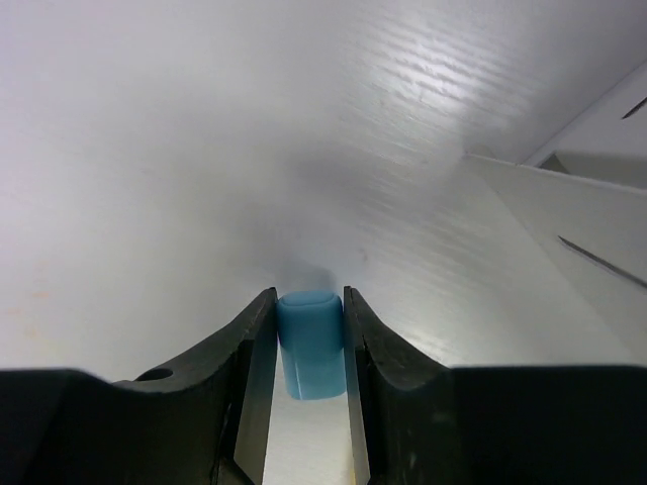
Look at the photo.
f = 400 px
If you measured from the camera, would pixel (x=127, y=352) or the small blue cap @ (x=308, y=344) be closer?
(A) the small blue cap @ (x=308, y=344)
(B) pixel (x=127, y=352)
A
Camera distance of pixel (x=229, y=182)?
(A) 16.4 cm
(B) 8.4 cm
A
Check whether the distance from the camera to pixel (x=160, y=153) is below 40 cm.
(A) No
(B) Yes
B
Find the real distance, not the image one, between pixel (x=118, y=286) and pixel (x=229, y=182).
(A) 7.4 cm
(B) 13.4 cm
A
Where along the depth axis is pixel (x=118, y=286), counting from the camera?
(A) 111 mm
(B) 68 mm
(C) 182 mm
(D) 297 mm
C
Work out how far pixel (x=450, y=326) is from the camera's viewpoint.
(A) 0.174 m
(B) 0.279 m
A
